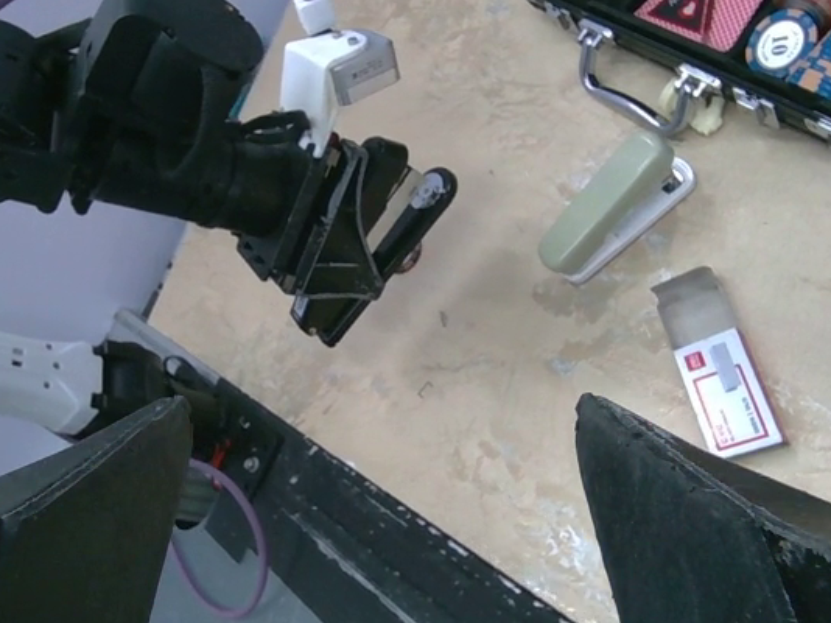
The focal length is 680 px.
The TCP must translate sideways to align with the stapler near column 645, row 178, by 16.0 centimetres right.
Measured against the claw, the small box near column 732, row 407 lies right.
